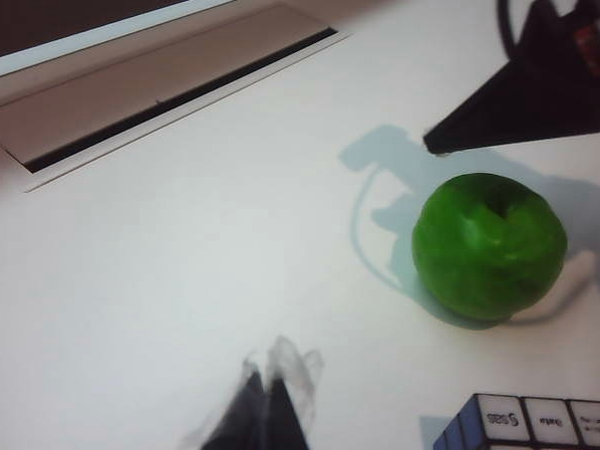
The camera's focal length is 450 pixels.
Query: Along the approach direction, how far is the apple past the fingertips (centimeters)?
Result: It's 12.5 cm.
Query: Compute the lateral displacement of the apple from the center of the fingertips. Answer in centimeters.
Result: Something like 9.8 cm to the right.
